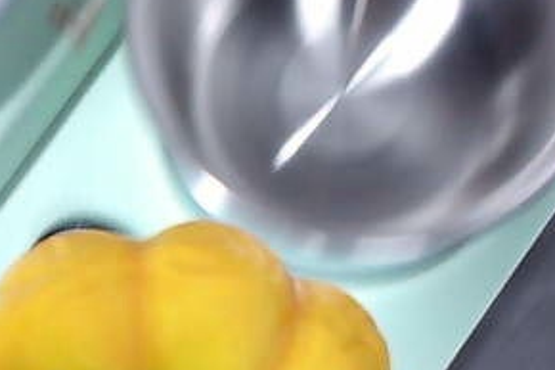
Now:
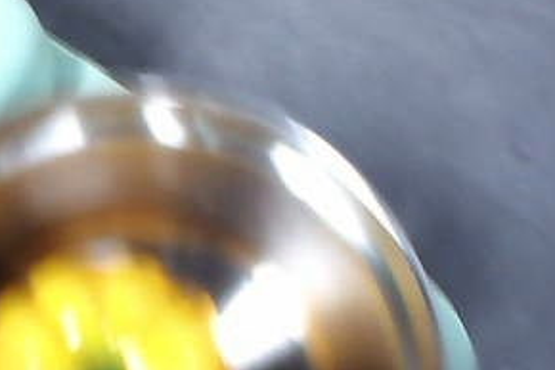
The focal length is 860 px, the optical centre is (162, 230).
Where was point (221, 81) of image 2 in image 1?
out of view
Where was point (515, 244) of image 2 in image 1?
out of view
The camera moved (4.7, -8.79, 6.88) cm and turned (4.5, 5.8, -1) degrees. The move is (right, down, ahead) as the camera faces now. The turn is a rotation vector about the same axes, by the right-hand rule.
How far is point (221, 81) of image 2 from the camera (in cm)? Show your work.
Same point in image 1: out of view, so can't triangulate
Depth by eye ≈ 37.6 cm
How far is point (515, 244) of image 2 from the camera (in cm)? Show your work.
Same point in image 1: out of view, so can't triangulate
Depth by eye ≈ 35.5 cm
